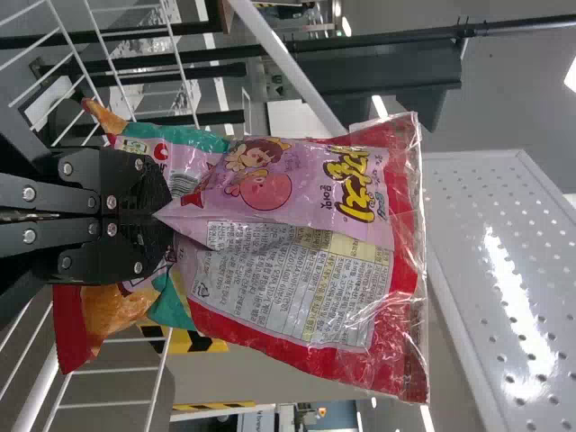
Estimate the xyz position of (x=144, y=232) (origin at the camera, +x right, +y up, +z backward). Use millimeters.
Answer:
(-65, -8, -156)

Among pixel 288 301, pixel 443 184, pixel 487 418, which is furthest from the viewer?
pixel 443 184

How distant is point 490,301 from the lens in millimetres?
318

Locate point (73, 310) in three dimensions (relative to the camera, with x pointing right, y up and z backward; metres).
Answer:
(-0.104, -0.046, -0.167)

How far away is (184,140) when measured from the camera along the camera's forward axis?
21.5 centimetres

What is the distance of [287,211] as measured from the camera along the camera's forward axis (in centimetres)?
16.5

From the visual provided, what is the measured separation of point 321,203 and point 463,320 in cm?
21.5

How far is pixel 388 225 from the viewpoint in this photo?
18.7cm

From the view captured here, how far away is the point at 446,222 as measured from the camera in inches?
15.36

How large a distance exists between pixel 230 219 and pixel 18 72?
1.85 metres

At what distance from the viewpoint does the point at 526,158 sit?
0.47 meters

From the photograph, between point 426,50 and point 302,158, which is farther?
point 426,50

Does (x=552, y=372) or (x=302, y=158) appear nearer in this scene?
(x=302, y=158)

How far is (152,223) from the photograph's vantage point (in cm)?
16.1

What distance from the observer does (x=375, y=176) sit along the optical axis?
0.642ft

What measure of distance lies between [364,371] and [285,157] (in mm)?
116

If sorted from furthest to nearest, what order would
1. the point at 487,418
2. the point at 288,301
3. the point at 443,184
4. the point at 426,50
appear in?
the point at 426,50 > the point at 443,184 > the point at 487,418 > the point at 288,301

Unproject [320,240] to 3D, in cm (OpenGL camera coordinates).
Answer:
(1.4, -1.3, -16.7)

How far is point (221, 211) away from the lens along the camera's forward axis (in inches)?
6.47

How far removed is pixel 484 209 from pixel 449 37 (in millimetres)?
1389

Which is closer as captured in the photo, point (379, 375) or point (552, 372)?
point (379, 375)

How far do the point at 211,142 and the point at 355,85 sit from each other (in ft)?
4.76

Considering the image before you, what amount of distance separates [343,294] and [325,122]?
1.011 feet
